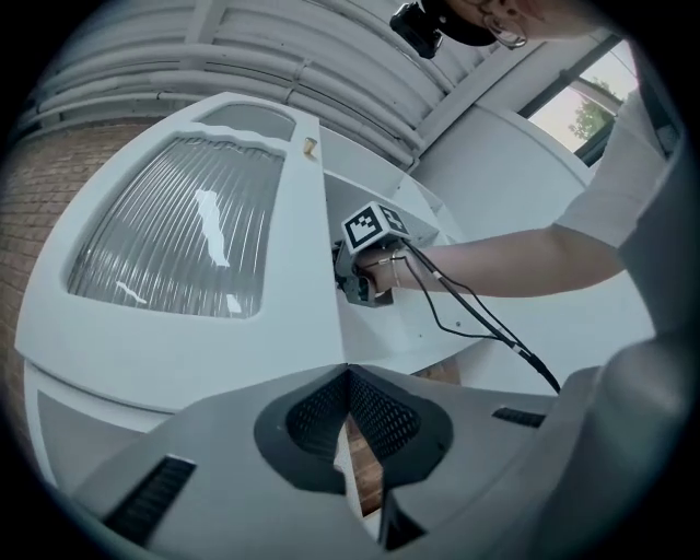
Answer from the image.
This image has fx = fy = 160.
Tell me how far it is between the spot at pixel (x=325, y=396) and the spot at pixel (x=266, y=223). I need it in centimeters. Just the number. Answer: 14.6
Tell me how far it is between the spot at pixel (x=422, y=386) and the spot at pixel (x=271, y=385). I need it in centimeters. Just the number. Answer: 8.0
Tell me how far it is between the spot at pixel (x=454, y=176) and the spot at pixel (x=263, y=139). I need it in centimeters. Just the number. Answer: 130.4
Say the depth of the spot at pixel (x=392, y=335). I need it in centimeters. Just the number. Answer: 49.7
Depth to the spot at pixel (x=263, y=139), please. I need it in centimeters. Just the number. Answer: 19.1
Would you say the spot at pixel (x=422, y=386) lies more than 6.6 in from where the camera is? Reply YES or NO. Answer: NO.
